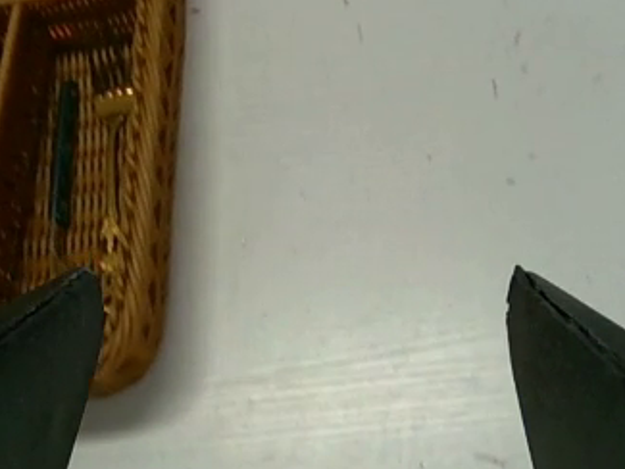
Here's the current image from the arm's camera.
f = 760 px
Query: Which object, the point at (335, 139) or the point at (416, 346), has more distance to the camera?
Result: the point at (335, 139)
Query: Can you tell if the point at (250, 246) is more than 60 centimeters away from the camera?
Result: nope
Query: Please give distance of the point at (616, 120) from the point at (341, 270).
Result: roughly 19.1 centimeters
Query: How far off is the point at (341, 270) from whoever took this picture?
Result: roughly 44.4 centimeters
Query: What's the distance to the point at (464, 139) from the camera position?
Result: roughly 46.3 centimeters
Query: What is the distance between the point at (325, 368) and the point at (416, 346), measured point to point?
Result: roughly 5.1 centimeters
